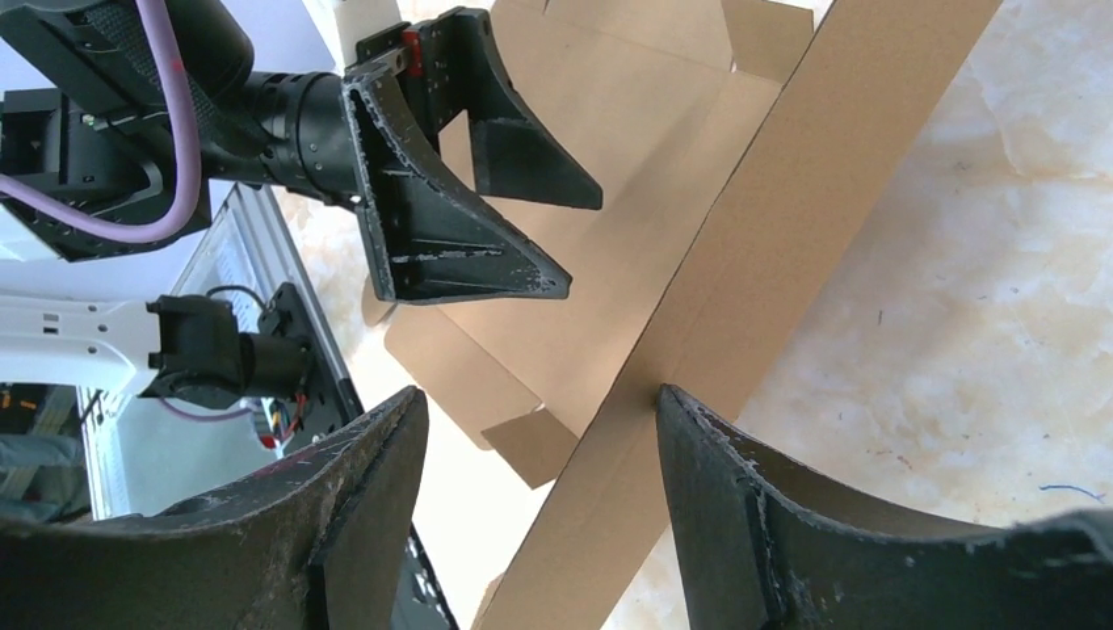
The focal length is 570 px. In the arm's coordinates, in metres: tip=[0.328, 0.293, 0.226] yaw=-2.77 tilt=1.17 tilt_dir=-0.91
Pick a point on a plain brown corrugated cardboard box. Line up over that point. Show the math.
Plain brown corrugated cardboard box: pixel (705, 255)
Spot straight below the gripper: (755, 422)
Gap right in the image ~ 0.041 m (measured parallel to the ground, though from here the point appears left of the landing spot)
Gap up in the image ~ 0.034 m
Image right, in the arm's axes = (cos(yaw), sin(yaw)) = (cos(-2.77), sin(-2.77)) = (-0.932, -0.363)
Image up, in the arm's axes = (-sin(yaw), cos(yaw)) = (0.363, -0.932)
Move = gap right * image right + gap up * image up = 0.041 * (-0.932, -0.363) + 0.034 * (0.363, -0.932) = (-0.026, -0.047) m
New position = tip + move = (0.328, 0.293) + (-0.026, -0.047) = (0.302, 0.246) m
Distance to move = sqrt((-0.026)**2 + (-0.047)**2) = 0.054 m
Lined up to begin with (within 0.02 m)? 0.054 >= 0.02, so no
